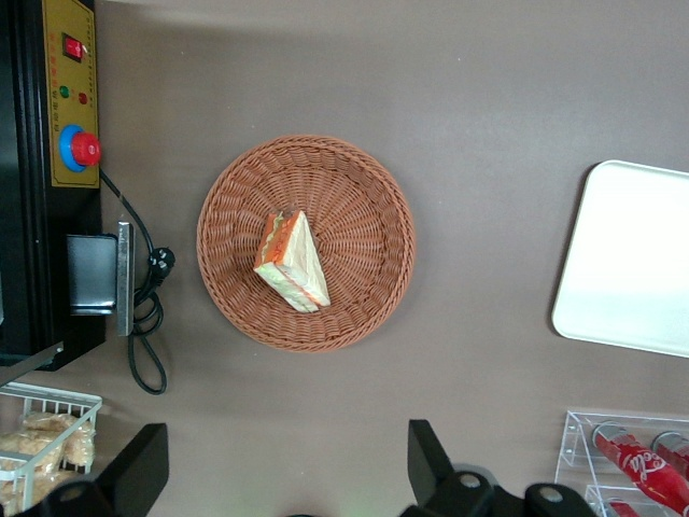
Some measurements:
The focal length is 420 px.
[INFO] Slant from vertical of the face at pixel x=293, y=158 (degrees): 35
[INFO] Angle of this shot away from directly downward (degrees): 8
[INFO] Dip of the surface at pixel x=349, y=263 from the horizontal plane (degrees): 1
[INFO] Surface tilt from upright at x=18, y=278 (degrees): 85
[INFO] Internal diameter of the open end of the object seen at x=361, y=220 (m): 0.27
